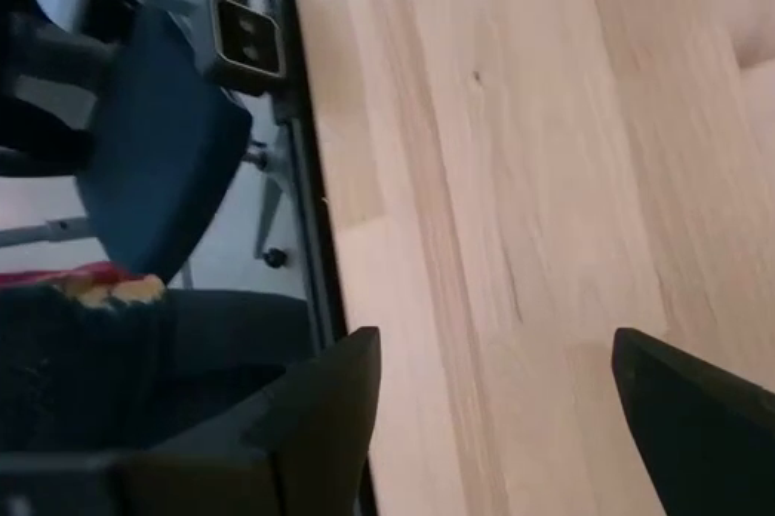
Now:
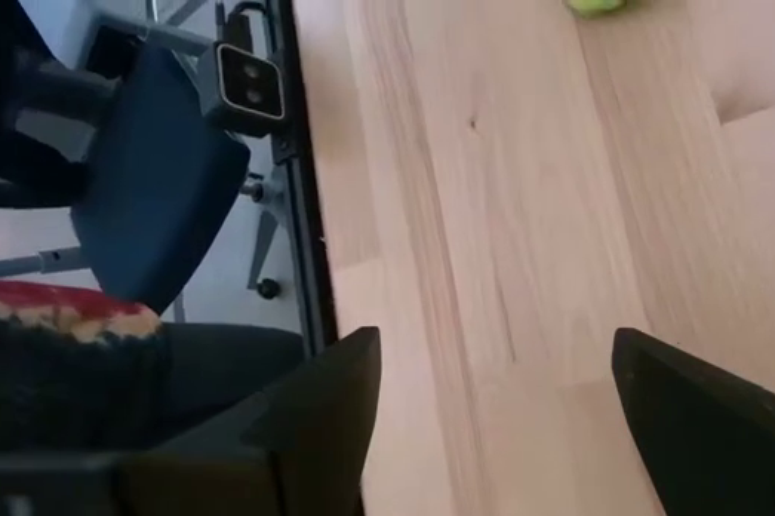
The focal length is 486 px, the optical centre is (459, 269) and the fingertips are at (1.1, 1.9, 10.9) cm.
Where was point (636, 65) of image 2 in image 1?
[651, 11]
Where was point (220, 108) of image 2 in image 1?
[216, 64]
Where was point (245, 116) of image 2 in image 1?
[242, 72]
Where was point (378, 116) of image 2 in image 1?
[379, 69]
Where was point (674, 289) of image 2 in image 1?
[688, 250]
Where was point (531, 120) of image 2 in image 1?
[538, 71]
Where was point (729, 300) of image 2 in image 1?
[745, 260]
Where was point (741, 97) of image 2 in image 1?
[764, 39]
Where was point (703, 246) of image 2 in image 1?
[718, 205]
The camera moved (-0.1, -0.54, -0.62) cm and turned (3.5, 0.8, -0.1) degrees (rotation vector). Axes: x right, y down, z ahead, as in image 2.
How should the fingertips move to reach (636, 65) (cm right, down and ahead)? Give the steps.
In image 1: (651, 11)
Lens distortion: small, but the shift is too small to rely on once the turn is undone
Depth ≈ 21.4 cm
Right of the camera = (x - centre x) × depth / focal length = (636 - 459) × 21.4 / 486 = 7.8 cm
Down from the camera = (y - centre y) × depth / focal length = (65 - 269) × 21.4 / 486 = -9.0 cm
From the fingertips = (right, down, depth) - fingertips = (7.8, -9.0, 21.4) - (1.1, 1.9, 10.9) = (6.7, -10.9, 10.5) cm
Would the fingertips close on that exact spot? no
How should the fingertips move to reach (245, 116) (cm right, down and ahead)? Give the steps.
In image 1: (242, 72)
Lens distortion: small
Without the rotation = (242, 72) rotated by (-3.5, -0.8, 0.1) degrees = (239, 104)
Disparity in y = 104 - 116 = -12 px
Pixels from centre = 104 - 269 = -165 px
Depth = (focal length × move down - pixels from centre × move ahead) / disparity = (486 × (-0.54) - (-165) × (-0.62)) / (-12) = (-262.44 - 102.3) / (-12) = -364.74 / (-12) = 30.4 cm
Right of the camera ≈ -13.5 cm
Down from the camera ≈ -9.6 cm
From the fingertips = (right, down, depth) - fingertips = (-13.5, -9.6, 30.4) - (1.1, 1.9, 10.9) = (-14.6, -11.5, 19.5) cm
Would the fingertips close on that exact spot? no
